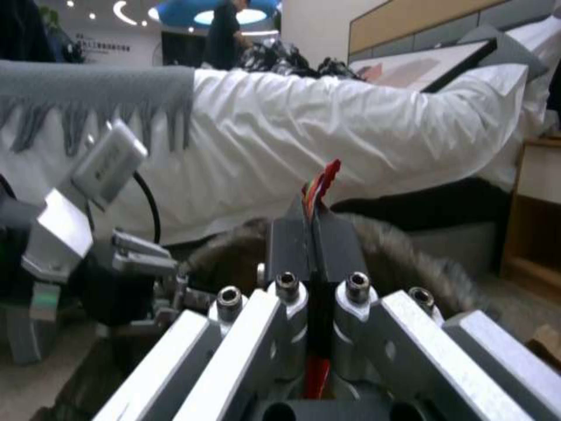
**Need the closer of the spot at (187, 124) and the spot at (524, 34) to the camera.**
the spot at (187, 124)

**Need the closer of the spot at (209, 78) and the spot at (469, 203) to the camera.**
the spot at (209, 78)

**Need the closer of the spot at (537, 136) and the spot at (530, 338) to the camera.**
the spot at (530, 338)

**If you measured straight from the spot at (530, 338) to the spot at (524, 34) with a ruler, what would you get? Round it.**
93 centimetres

**Work out how far the spot at (513, 234) is from the camera's viewpoint. Round it.**
113 centimetres

**How distant is the spot at (209, 78) from the spot at (187, 124)? Round it.**
10 centimetres

